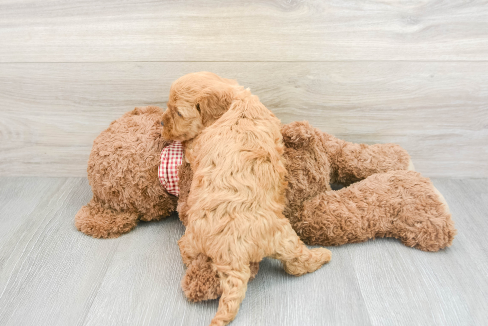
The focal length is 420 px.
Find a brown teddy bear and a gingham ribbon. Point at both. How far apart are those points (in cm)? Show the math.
Brown teddy bear: at (305, 193), depth ≈ 61.2 cm
Gingham ribbon: at (170, 166), depth ≈ 60.9 cm
Offset in the image plane ≈ 20.1 cm
Depth offset = 61.2 - 60.9 = 0.3 cm
Total distance = sqrt(offset in the image plane^2 + depth offset^2) = sqrt(20.1^2 + 0.3^2) = 20.1 cm
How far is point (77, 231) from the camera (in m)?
0.661
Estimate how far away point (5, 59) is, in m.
0.705
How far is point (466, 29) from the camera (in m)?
0.661
